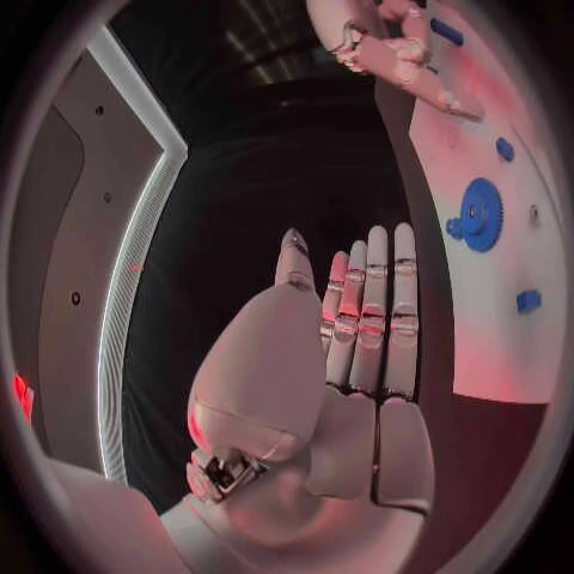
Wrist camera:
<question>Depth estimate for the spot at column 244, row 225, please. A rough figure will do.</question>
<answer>about 746 millimetres</answer>
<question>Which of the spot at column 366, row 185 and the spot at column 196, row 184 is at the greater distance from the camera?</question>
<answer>the spot at column 196, row 184</answer>
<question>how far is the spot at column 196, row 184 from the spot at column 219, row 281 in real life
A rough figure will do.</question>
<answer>about 762 millimetres</answer>
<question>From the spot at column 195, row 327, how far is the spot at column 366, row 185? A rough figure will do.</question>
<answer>about 931 millimetres</answer>
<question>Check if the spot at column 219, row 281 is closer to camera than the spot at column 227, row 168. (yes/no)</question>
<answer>yes</answer>
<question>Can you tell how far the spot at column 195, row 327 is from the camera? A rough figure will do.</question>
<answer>about 685 millimetres</answer>
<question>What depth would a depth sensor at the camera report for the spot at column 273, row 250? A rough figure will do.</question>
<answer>about 663 millimetres</answer>
